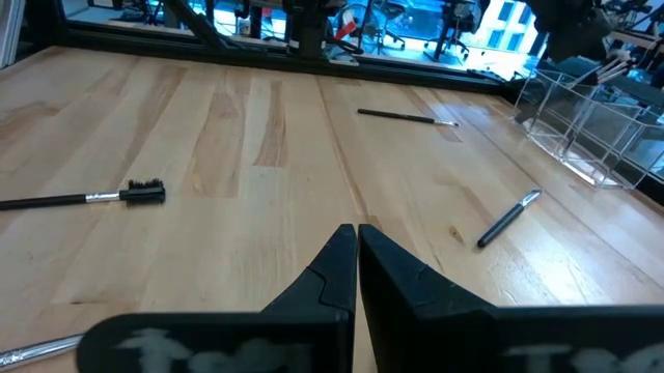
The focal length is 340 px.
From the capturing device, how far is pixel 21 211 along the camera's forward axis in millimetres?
216

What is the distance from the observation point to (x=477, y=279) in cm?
23.1

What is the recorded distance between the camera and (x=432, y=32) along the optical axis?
440.0 cm

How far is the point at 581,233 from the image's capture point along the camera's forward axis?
0.30 metres

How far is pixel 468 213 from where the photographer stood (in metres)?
0.29

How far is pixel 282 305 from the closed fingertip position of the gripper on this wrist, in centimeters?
5.3

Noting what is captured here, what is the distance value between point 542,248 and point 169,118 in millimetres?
367

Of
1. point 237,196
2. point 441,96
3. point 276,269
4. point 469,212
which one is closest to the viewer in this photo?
point 276,269

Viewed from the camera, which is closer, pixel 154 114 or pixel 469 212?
pixel 469 212

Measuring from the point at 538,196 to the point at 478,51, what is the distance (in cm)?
493.9

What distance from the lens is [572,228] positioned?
30.1 cm

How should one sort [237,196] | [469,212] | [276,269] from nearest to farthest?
1. [276,269]
2. [237,196]
3. [469,212]

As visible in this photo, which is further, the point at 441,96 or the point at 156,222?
the point at 441,96

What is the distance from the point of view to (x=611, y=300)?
0.23 m

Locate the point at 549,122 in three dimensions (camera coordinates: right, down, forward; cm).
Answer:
(29.6, -8.2, 45.1)

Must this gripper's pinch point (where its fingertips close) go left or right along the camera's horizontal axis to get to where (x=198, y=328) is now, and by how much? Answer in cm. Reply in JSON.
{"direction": "left", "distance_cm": 2.4}

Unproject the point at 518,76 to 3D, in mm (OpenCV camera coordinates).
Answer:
(344, -197, 613)

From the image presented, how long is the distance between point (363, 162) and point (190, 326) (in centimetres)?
31.0

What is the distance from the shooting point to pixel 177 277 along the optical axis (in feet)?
0.64

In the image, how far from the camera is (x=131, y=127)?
12.64 inches

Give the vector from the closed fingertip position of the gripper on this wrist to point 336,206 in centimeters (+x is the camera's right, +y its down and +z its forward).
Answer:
(-0.5, 0.0, 16.3)

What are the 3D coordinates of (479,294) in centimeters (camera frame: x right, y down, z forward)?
(9.8, 7.3, 22.0)

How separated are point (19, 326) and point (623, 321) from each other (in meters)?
0.22

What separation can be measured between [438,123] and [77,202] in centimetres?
40.1

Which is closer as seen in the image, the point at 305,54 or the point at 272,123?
the point at 272,123

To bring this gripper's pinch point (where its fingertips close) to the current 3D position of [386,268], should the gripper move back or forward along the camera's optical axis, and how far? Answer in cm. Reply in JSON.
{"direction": "back", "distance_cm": 3.4}

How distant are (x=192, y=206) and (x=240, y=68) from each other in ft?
1.08
